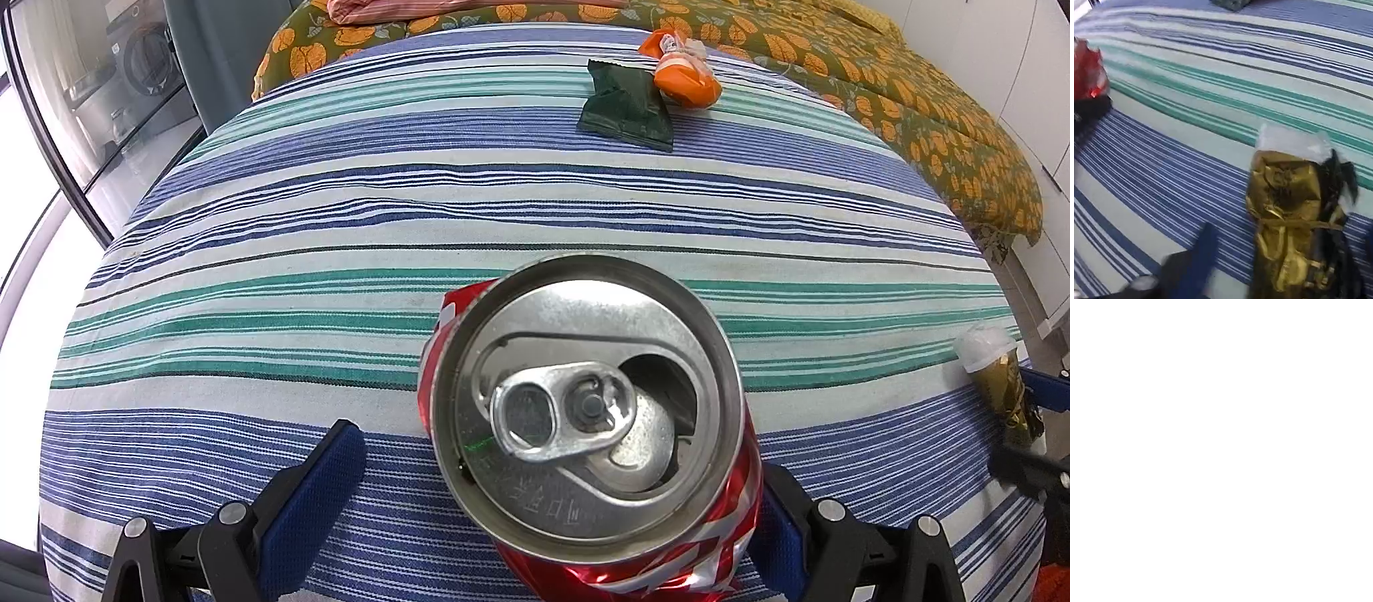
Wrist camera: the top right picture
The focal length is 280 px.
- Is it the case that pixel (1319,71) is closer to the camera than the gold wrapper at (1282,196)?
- No.
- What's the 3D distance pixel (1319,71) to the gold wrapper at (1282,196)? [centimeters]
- About 11.3 centimeters apart.
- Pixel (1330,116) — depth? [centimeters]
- Approximately 15.7 centimeters.
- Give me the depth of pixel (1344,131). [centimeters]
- I'd estimate 14.8 centimeters.
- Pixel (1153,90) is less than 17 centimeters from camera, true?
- No.
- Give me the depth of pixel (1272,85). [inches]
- It's 7.3 inches away.
